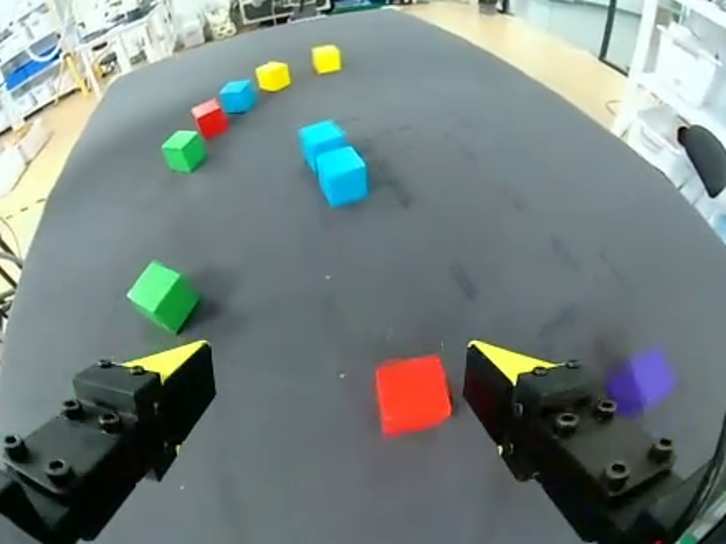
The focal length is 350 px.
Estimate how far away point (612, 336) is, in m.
0.171
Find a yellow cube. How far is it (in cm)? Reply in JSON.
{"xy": [272, 75], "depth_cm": 40.6}
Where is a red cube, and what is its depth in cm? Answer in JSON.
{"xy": [412, 386], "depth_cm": 14.2}
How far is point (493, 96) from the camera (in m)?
0.383
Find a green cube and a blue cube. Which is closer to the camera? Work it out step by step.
Green cube: at (162, 295), depth: about 18.5 cm
Blue cube: at (343, 169), depth: about 25.1 cm
Compare the depths: 18.5 < 25.1
Closer: green cube
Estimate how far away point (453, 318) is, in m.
0.196
